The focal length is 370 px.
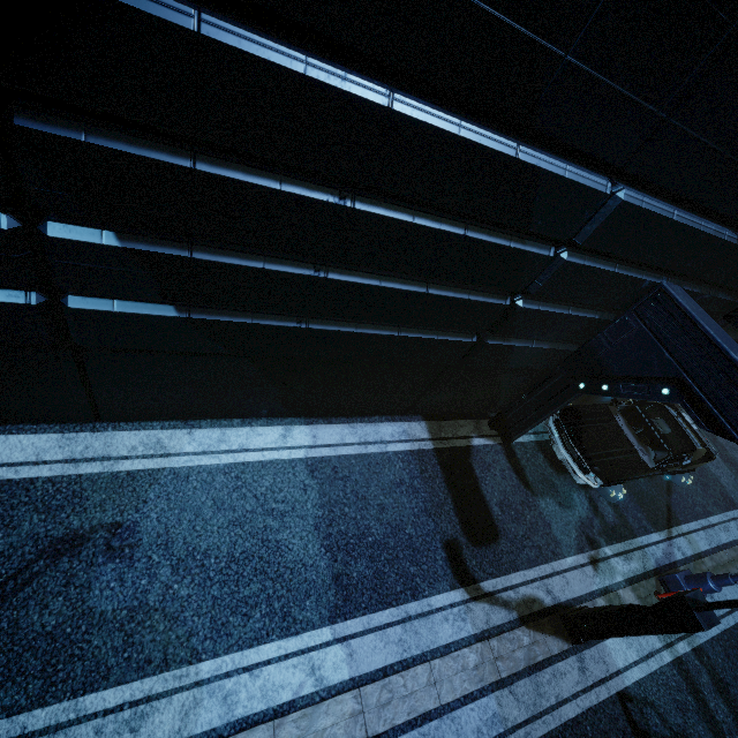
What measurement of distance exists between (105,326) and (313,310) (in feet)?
8.02

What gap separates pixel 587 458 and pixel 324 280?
7.22 meters

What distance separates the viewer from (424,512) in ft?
24.8

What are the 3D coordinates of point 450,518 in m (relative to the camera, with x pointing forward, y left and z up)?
(7.70, -1.70, -3.12)

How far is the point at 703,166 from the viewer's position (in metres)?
4.77

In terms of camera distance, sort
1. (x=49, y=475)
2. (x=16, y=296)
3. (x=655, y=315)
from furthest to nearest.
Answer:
(x=655, y=315) → (x=49, y=475) → (x=16, y=296)

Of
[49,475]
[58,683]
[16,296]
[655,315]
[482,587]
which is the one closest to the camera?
[16,296]

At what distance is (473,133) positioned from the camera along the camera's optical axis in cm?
354

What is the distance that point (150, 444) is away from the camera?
636cm

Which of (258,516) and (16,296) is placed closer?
(16,296)

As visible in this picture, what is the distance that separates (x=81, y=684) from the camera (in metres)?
4.46

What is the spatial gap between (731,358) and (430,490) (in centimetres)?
548

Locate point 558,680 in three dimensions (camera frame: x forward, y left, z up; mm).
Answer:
(6586, -3386, -5567)

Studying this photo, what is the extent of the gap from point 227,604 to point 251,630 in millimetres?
505

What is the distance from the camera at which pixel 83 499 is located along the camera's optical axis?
18.2 feet

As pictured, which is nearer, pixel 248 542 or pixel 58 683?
pixel 58 683

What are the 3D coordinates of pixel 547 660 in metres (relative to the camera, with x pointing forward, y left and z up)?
(6.75, -3.26, -5.33)

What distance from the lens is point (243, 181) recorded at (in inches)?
133

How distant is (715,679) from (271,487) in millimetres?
10183

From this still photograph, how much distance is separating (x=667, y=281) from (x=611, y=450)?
402cm

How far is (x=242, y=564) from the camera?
5820mm

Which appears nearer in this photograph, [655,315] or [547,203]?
[547,203]

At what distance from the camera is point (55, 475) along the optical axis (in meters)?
5.59
